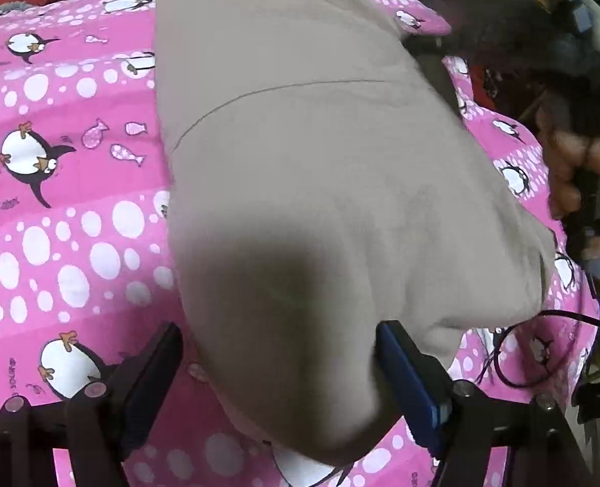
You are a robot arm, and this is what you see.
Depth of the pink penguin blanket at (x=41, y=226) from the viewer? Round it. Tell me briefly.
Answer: 0.13 m, roughly.
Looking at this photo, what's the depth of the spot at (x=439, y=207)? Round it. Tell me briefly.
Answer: 0.14 m from the camera.
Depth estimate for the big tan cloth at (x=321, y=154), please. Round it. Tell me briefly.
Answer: Close to 0.13 m.
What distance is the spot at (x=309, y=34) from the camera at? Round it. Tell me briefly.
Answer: Depth: 0.15 m.
